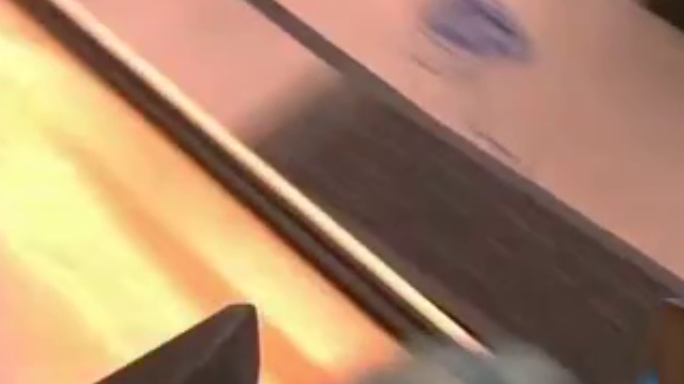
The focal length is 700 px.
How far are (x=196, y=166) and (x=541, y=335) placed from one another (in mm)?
417

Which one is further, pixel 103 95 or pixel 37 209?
pixel 103 95

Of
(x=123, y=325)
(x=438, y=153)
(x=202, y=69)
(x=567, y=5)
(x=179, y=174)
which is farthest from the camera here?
(x=567, y=5)

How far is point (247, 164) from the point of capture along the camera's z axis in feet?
1.797

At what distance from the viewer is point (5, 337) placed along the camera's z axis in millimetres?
439

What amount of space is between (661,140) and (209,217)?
1707 millimetres

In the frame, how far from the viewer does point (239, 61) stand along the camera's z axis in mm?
1799

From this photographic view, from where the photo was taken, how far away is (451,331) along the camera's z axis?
0.490m

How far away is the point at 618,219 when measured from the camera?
5.506ft

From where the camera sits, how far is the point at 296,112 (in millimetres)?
880

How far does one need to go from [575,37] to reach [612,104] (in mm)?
287

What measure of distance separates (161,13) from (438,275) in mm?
1358

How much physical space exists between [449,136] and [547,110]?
1085 mm

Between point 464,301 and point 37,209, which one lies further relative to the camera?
point 464,301

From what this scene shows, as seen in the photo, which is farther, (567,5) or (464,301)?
(567,5)

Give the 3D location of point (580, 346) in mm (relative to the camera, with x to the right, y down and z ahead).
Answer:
(259, 168, 734)

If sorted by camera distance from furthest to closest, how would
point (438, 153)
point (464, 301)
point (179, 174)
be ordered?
point (438, 153) → point (464, 301) → point (179, 174)

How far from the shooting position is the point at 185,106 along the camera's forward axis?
0.577 meters

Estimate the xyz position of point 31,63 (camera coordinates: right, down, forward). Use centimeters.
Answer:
(-25.4, -10.5, 58.7)

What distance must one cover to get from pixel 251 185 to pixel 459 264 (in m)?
0.324

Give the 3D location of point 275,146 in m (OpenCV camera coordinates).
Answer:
(-0.078, -0.053, 0.837)

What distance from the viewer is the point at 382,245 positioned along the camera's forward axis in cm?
77.4

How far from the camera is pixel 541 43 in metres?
2.072
